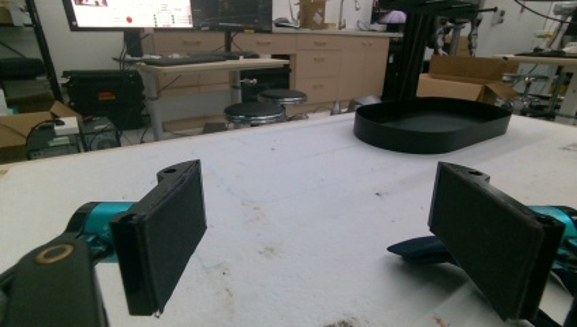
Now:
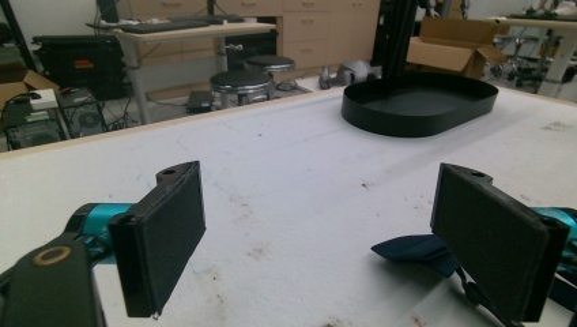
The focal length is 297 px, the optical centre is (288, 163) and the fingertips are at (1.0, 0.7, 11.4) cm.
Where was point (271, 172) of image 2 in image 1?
[284, 181]
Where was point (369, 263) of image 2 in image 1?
[385, 264]
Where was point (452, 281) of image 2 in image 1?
[472, 284]
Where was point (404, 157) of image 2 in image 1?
[418, 170]
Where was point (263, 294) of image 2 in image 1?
[274, 290]
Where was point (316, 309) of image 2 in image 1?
[330, 306]
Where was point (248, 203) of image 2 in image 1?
[260, 207]
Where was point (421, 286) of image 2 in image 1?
[442, 288]
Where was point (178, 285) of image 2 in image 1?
[184, 281]
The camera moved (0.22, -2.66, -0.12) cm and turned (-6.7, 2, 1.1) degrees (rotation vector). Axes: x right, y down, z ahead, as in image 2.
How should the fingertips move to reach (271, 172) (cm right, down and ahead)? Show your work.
Same point in image 1: (284, 181)
Lens distortion: small
Corrected for the turn = (284, 181) rotated by (6.7, -2, -1.1) degrees = (274, 146)
Disparity in y = 146 - 172 = -26 px
Pixels from centre = 146 - 163 = -17 px
Depth = (focal length * move down - pixels from centre * move ahead) / disparity = (297 * (-2.66) - (-17) * (-0.12)) / (-26) = (-790.02 - 2.04) / (-26) = -792.06 / (-26) = 30.5 cm
Right of the camera = (x - centre x) * depth / focal length = (271 - 288) * 30.5 / 297 = -1.7 cm
Down from the camera = (y - centre y) * depth / focal length = (172 - 163) * 30.5 / 297 = 0.9 cm
Offset = (right, down, depth) - fingertips = (-1.7, 0.9, 30.5) - (1.0, 0.7, 11.4) = (-2.7, 0.2, 19.1) cm
Between the fingers? no
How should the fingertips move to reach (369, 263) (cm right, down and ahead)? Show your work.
Same point in image 1: (385, 264)
Lens distortion: small
Corrected for the turn = (385, 264) rotated by (6.7, -2, -1.1) degrees = (372, 224)
Disparity in y = 224 - 263 = -39 px
Pixels from centre = 224 - 163 = 61 px
Depth = (focal length * move down - pixels from centre * move ahead) / disparity = (297 * (-2.66) - 61 * (-0.12)) / (-39) = (-790.02 - (-7.32)) / (-39) = -782.7 / (-39) = 20.1 cm
Right of the camera = (x - centre x) * depth / focal length = (369 - 288) * 20.1 / 297 = 5.5 cm
Down from the camera = (y - centre y) * depth / focal length = (263 - 163) * 20.1 / 297 = 6.8 cm
Offset = (right, down, depth) - fingertips = (5.5, 6.8, 20.1) - (1.0, 0.7, 11.4) = (4.5, 6.1, 8.7) cm
Between the fingers? no
